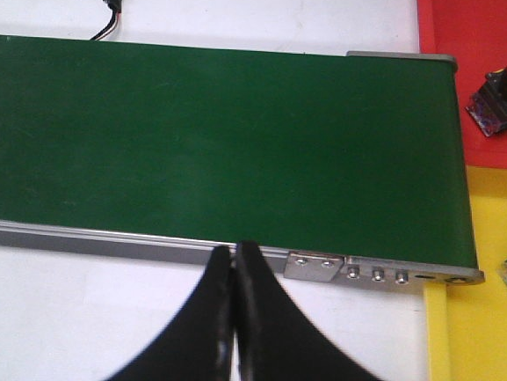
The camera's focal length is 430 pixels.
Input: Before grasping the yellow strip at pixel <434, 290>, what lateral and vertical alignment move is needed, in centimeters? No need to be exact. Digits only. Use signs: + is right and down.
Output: +13, +11
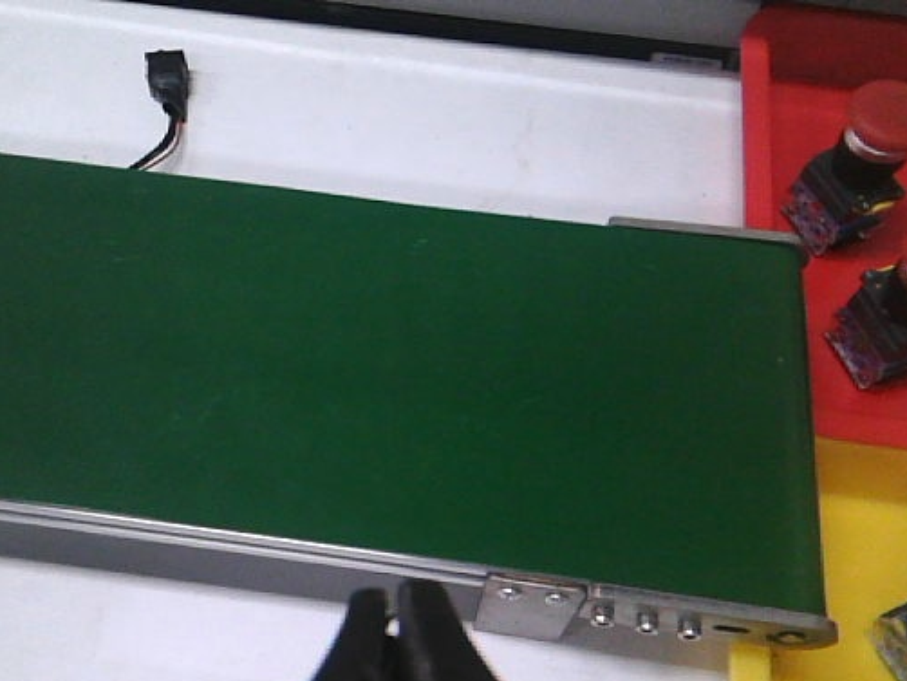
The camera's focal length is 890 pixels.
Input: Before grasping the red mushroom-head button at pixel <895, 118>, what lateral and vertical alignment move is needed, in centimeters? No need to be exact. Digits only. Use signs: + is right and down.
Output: +20, -5
